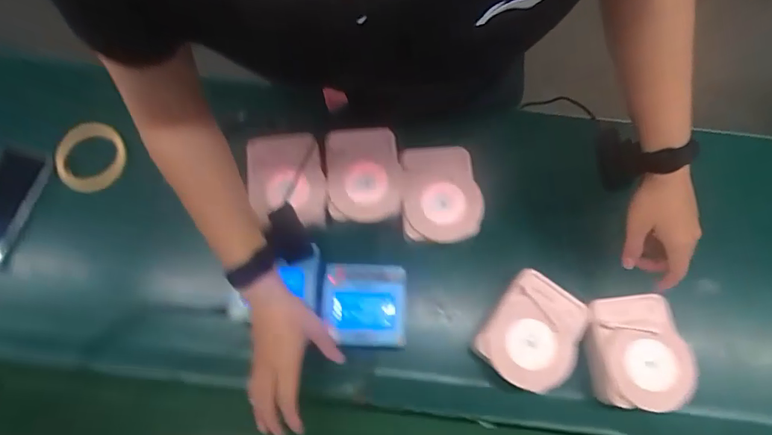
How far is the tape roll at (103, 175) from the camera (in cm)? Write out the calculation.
Edge pixels: (54, 157), (127, 157)
True span ≈ 10.4 cm
Span in the image = 127 - 54 = 73 px
Focal length ≈ 460 px
Depth = focal length × true span / span in the image = 460 × 10.4 / 73 = 65.5 cm
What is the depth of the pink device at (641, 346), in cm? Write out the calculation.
Edge pixels: (648, 293), (649, 411)
True span ≈ 14.4 cm
Span in the image = √((649 - 648)² + (411 - 293)²) = 118 px
Depth = focal length × true span / span in the image = 460 × 14.4 / 118 = 56.1 cm
